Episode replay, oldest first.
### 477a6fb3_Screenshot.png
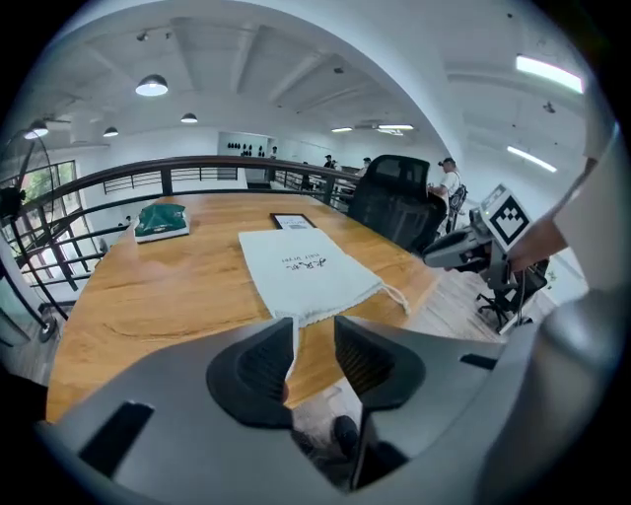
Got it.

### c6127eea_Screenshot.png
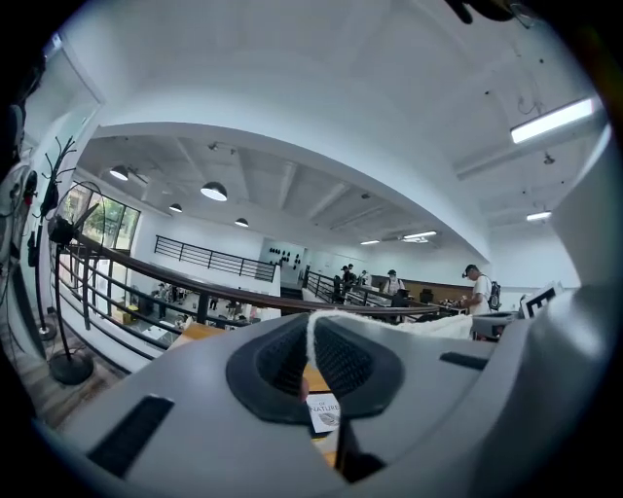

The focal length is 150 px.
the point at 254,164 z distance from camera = 358.6 cm
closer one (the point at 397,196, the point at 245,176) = the point at 397,196
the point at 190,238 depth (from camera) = 531.4 cm
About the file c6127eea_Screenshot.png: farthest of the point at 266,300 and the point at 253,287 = the point at 253,287
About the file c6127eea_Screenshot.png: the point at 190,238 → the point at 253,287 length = 352.5 cm
